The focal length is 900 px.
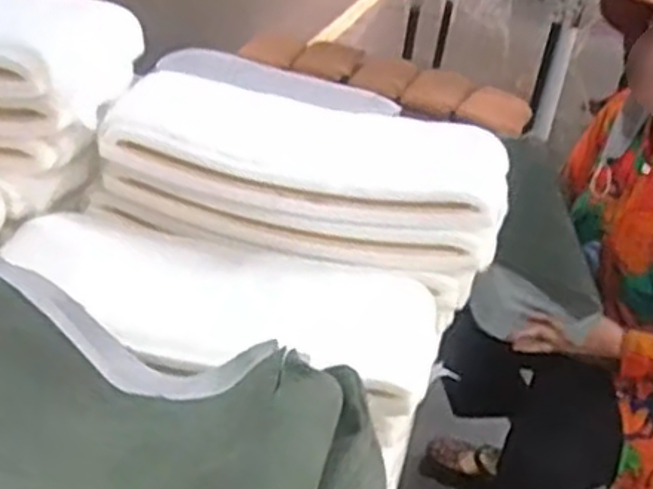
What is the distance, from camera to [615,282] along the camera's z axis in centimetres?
145.2

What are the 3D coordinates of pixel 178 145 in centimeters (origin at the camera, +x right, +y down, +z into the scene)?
(-16.2, -10.8, 98.8)

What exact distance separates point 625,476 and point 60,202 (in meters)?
0.97

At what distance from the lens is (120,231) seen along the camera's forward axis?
1044mm

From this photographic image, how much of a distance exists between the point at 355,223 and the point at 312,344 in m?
0.15

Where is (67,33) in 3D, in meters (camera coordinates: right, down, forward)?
(-0.293, -0.239, 1.021)

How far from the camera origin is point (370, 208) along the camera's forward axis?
0.98 m

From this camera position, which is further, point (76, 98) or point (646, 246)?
point (646, 246)

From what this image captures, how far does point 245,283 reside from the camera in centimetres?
97.6

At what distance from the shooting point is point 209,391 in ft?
2.55

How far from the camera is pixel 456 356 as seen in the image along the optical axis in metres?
2.04

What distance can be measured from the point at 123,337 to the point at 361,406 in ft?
0.93

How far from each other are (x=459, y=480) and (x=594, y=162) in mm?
793

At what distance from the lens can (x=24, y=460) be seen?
65.2 cm

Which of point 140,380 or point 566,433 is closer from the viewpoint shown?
point 140,380

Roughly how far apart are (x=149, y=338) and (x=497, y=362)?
1.27 meters

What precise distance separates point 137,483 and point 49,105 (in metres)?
0.49

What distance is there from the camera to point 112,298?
91.3 centimetres

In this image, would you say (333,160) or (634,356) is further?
(634,356)

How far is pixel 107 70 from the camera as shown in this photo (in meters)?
1.03

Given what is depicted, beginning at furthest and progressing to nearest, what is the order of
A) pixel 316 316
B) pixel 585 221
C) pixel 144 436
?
pixel 585 221 → pixel 316 316 → pixel 144 436

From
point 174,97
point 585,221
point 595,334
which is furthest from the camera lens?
point 585,221

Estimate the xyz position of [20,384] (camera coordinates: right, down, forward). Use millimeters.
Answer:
(-249, 114, 726)
